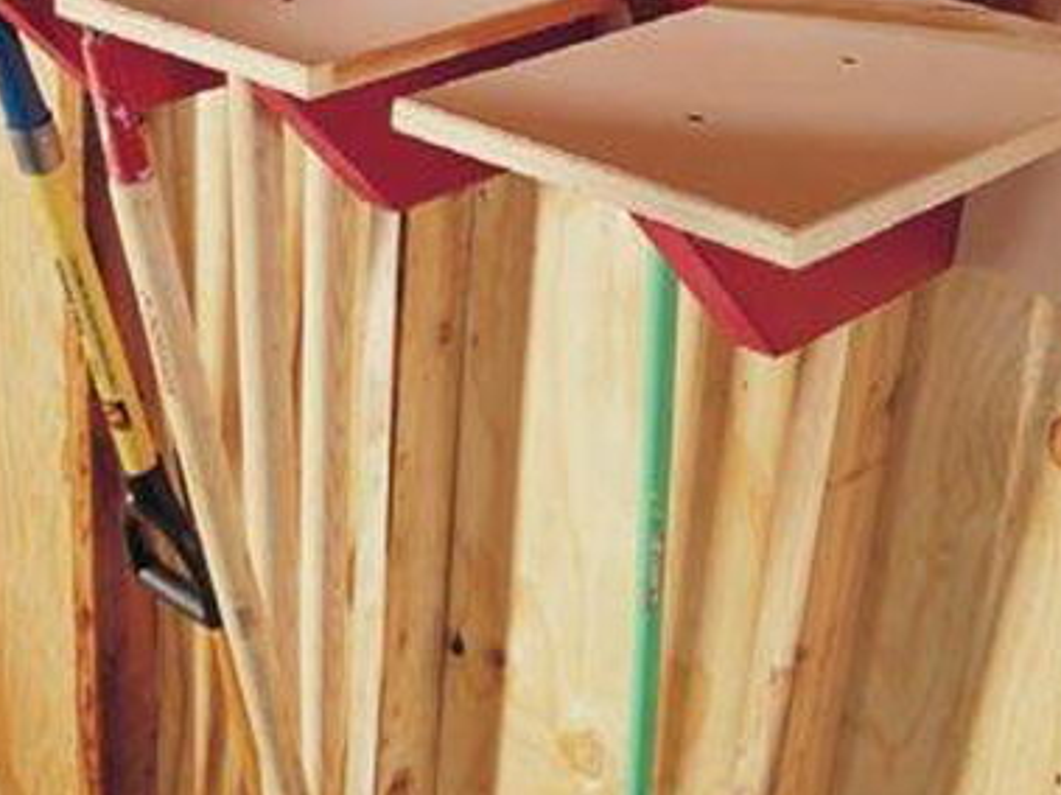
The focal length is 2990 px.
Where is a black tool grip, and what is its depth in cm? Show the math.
Location: (172, 533)
Opposite edges: (135, 474), (214, 631)
Apparent span = √((214 − 135)² + (631 − 474)²) = 176 px
Actual span ≈ 14.6 cm
Distance = focal length × actual span / apparent span = 2990 × 14.6 / 176 = 248.0 cm
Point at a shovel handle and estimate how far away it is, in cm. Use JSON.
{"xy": [102, 342], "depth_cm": 242.7}
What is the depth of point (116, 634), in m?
2.881
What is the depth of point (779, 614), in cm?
217.8
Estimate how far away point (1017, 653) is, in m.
2.195
